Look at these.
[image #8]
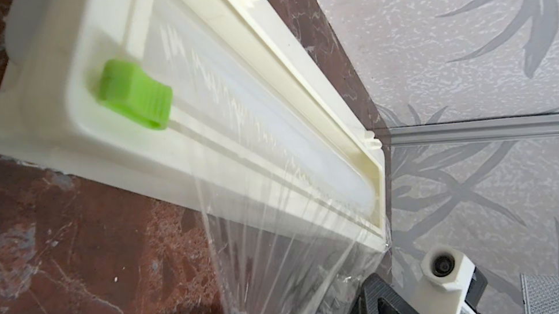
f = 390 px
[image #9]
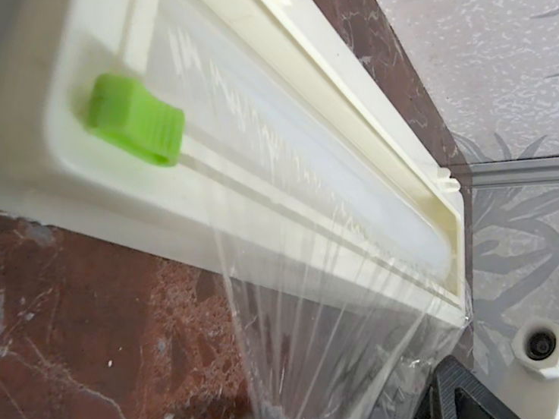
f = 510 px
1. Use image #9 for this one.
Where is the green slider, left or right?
left
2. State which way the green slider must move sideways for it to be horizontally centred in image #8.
right
